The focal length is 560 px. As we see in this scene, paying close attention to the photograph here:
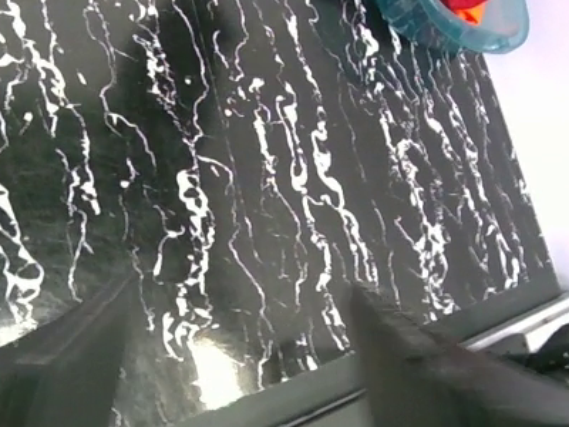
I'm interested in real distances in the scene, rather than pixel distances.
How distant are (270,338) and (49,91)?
0.28m

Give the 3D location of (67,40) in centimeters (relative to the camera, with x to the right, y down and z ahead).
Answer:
(-18.2, -14.5, 45.3)

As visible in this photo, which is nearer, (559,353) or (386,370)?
(386,370)

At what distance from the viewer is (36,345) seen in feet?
0.30

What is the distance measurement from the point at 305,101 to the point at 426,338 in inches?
20.72

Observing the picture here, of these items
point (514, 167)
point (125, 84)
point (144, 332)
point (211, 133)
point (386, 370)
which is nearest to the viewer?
point (386, 370)

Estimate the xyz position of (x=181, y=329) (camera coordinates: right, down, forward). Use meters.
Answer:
(-0.085, 0.095, 0.452)

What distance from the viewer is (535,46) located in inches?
34.56

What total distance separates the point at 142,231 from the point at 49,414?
0.37m

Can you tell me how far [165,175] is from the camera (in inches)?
18.85

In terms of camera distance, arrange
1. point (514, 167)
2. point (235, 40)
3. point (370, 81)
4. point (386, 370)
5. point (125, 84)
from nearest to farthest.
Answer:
point (386, 370) → point (125, 84) → point (235, 40) → point (370, 81) → point (514, 167)

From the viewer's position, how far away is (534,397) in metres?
0.07

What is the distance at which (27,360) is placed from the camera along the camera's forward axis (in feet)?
0.27

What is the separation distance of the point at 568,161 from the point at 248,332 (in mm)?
624

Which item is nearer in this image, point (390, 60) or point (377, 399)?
point (377, 399)

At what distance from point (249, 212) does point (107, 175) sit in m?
0.14

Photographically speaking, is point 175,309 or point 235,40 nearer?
point 175,309

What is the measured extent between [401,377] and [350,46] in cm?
62.2

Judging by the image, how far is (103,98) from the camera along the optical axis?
18.08 inches

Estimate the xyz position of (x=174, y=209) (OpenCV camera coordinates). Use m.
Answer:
(-0.096, -0.003, 0.475)

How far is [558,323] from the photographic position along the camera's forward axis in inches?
31.79

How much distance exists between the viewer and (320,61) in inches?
25.20

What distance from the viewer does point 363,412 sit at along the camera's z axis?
54.5cm
